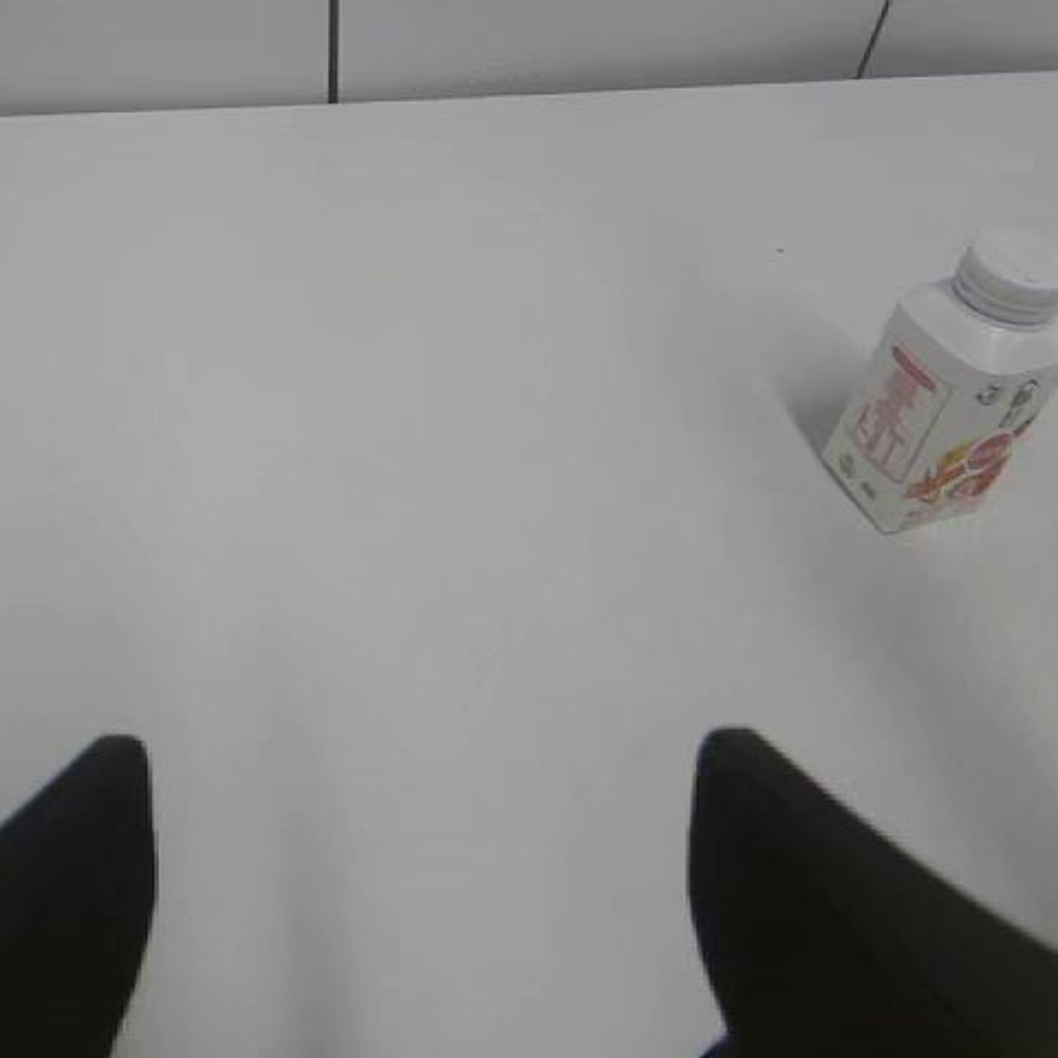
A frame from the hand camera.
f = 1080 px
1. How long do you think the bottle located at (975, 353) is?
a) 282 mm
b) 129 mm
b)
